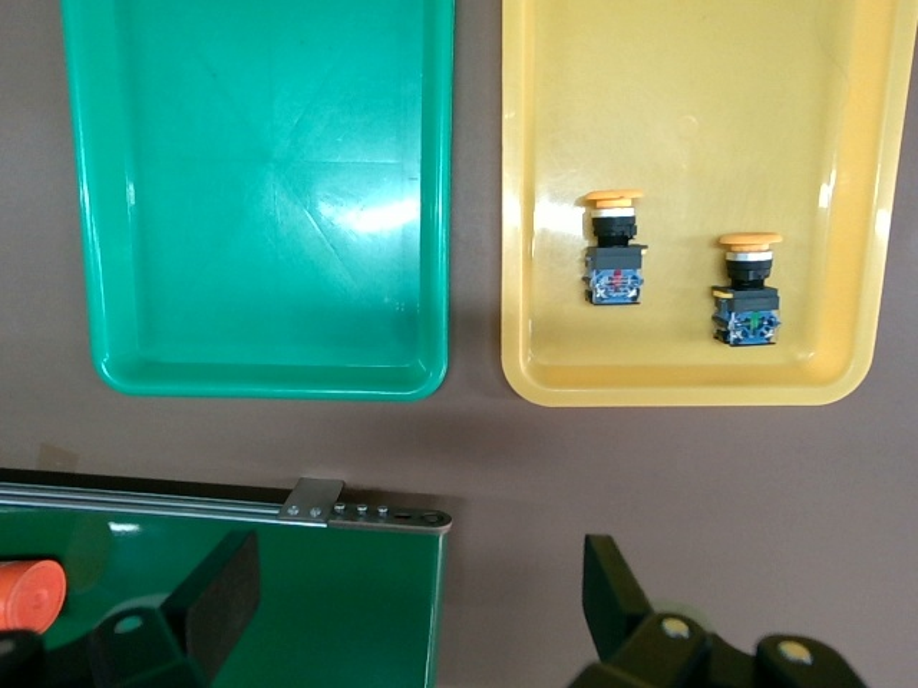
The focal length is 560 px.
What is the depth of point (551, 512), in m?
0.436
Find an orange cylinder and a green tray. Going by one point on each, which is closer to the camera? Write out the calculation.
Orange cylinder: at (33, 586), depth ≈ 34.9 cm
Green tray: at (263, 142), depth ≈ 39.1 cm
Comparison: 34.9 < 39.1
Closer to the camera: orange cylinder
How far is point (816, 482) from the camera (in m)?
0.434
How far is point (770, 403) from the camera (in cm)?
40.1
